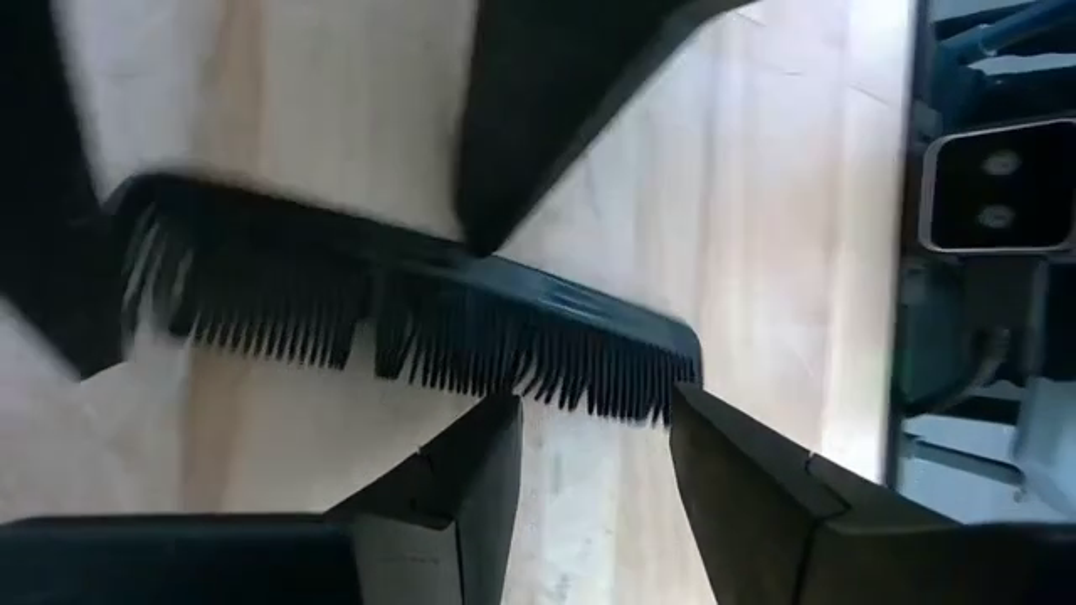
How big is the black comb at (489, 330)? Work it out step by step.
Physical size: about 13.3 cm
Endpoints: (117, 242), (700, 380)
Apparent size = sqrt((700 - 117)^2 + (380 - 242)^2) = 599 px
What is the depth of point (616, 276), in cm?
13.7
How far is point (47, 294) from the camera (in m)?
0.08
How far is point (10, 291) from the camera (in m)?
0.08
